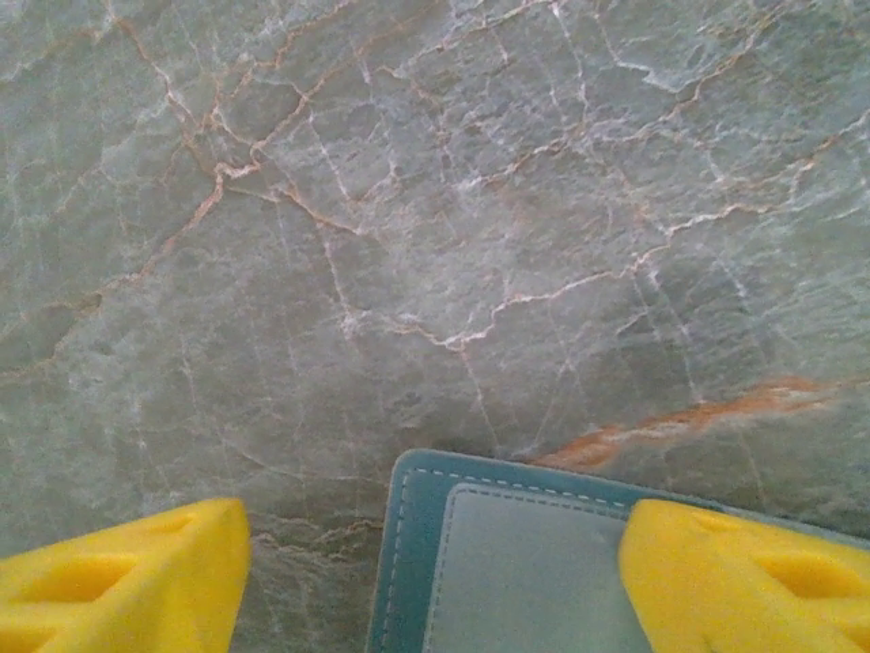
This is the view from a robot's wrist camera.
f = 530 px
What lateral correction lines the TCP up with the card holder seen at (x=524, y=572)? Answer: It's 1.5 cm right.
